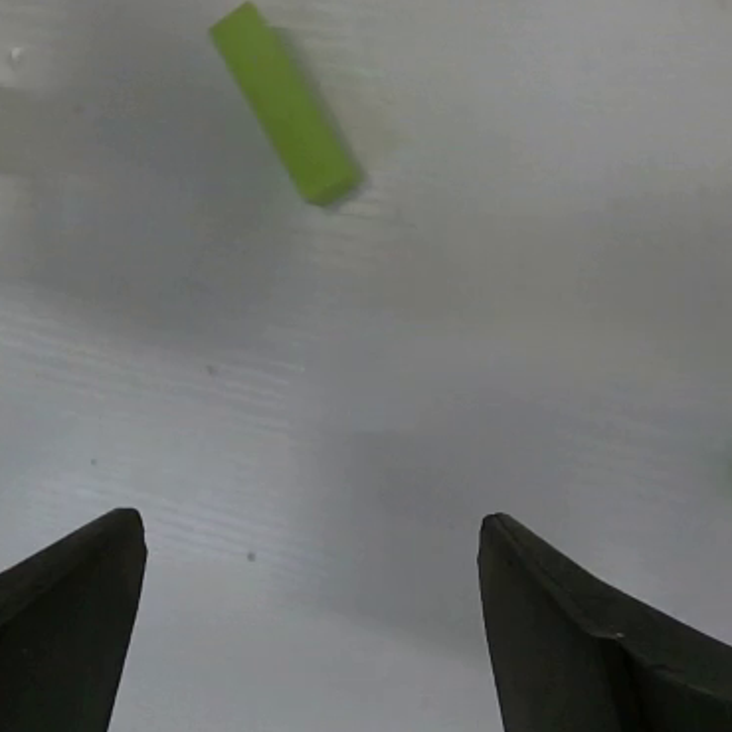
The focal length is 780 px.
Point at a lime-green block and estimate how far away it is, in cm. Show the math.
Pixel: (309, 147)
Edges: (232, 13), (338, 196)
Span in the image = sqrt((338 - 232)^2 + (196 - 13)^2) = 211 px
Real span ≈ 5.2 cm
Distance = focal length * real span / span in the image = 780 * 5.2 / 211 = 19.2 cm
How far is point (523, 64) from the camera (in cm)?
20.9
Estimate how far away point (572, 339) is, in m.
0.224
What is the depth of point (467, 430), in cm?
23.5
